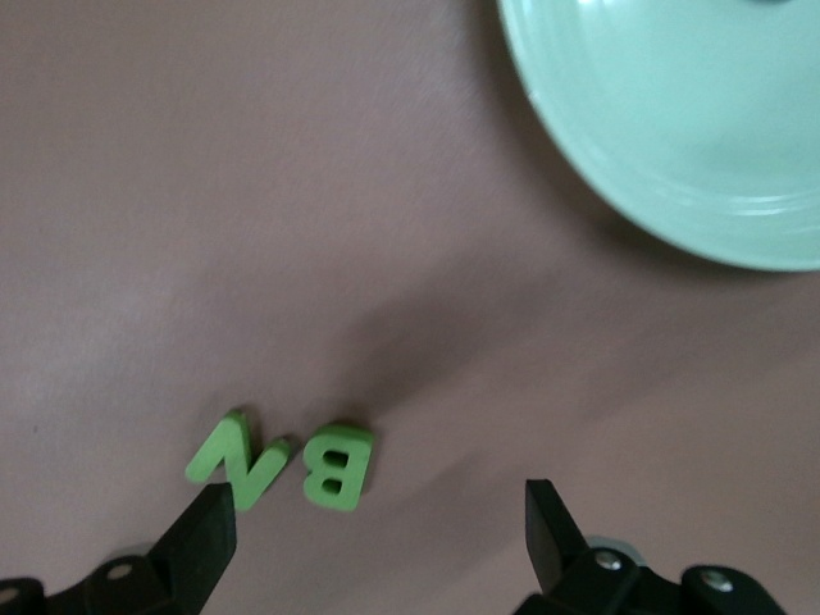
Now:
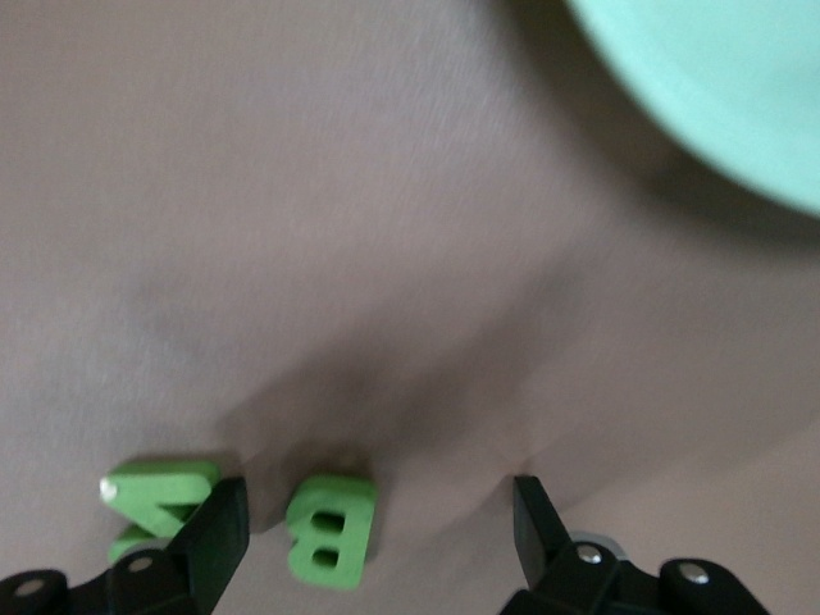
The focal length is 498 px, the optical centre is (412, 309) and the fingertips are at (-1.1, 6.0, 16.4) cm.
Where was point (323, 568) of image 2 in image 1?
[330, 493]
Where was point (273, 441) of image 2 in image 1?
[298, 396]
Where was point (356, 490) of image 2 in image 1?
[358, 436]
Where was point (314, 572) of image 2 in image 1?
[322, 496]
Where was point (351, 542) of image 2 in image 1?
[352, 475]
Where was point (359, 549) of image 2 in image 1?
[358, 481]
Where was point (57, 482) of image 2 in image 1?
[130, 419]
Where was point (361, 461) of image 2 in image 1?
[364, 415]
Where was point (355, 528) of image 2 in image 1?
[355, 465]
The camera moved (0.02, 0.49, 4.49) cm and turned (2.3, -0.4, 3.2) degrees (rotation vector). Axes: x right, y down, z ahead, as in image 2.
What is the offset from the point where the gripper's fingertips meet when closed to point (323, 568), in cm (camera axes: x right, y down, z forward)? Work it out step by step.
In image 1: (330, 493)
Lens distortion: small
Corrected for the turn = (330, 493) rotated by (-2.3, 0.4, -3.2) degrees = (343, 520)
Parallax in y = 520 - 568 = -48 px
Pixels from centre = 520 - 309 = 211 px
Depth = (focal length * move down - pixels from centre * move ahead) / parallax = (498 * 0.49 - 211 * 4.49) / (-48) = (244.02 - 947.39) / (-48) = -703.37 / (-48) = 14.7 cm
Right of the camera = (x - centre x) * depth / focal length = (323 - 412) * 14.7 / 498 = -2.6 cm
Down from the camera = (y - centre y) * depth / focal length = (568 - 309) * 14.7 / 498 = 7.6 cm
Offset = (right, down, depth) - fingertips = (-2.6, 7.6, 14.7) - (-1.1, 6.0, 16.4) = (-1.5, 1.6, -1.7) cm
Would closing now pinch that exact spot? maybe
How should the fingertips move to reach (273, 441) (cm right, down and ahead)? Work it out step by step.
In image 1: (298, 396)
Lens distortion: small
Corrected for the turn = (298, 396) rotated by (-2.3, 0.4, -3.2) degrees = (306, 423)
Parallax in x = 306 - 273 = 33 px
Pixels from centre = 306 - 412 = -106 px
Depth = (focal length * move right - pixels from centre * move ahead) / parallax = (498 * 0.02 - (-106) * 4.49) / 33 = (9.96 - (-475.94)) / 33 = 485.9 / 33 = 14.7 cm
Right of the camera = (x - centre x) * depth / focal length = (273 - 412) * 14.7 / 498 = -4.1 cm
Down from the camera = (y - centre y) * depth / focal length = (441 - 309) * 14.7 / 498 = 3.9 cm
Offset = (right, down, depth) - fingertips = (-4.1, 3.9, 14.7) - (-1.1, 6.0, 16.4) = (-3.0, -2.1, -1.7) cm
Would closing now pinch that exact spot? no
